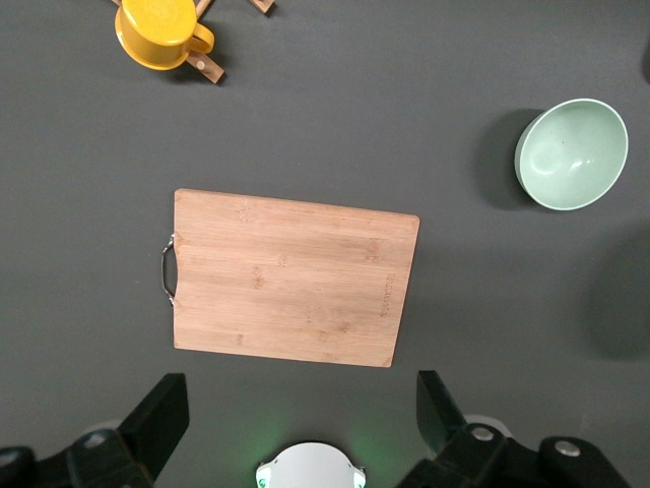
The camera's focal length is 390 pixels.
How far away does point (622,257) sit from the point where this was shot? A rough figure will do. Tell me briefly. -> From the lens, point (622,257) is about 578 mm away.
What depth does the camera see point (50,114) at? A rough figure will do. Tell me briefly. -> Measured from the camera, point (50,114) is 496 mm away.
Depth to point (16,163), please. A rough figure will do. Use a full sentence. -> Relative to the camera, point (16,163) sits at a depth of 511 mm.
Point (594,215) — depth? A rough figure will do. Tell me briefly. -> Along the camera's viewing axis, point (594,215) is 557 mm out.
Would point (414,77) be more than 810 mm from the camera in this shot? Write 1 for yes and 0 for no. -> 0
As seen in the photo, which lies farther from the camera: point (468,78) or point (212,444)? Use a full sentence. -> Comparing point (468,78) with point (212,444), the object at greater depth is point (212,444).
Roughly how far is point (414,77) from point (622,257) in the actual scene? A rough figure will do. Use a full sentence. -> The real-world distance between point (414,77) and point (622,257) is approximately 406 mm.
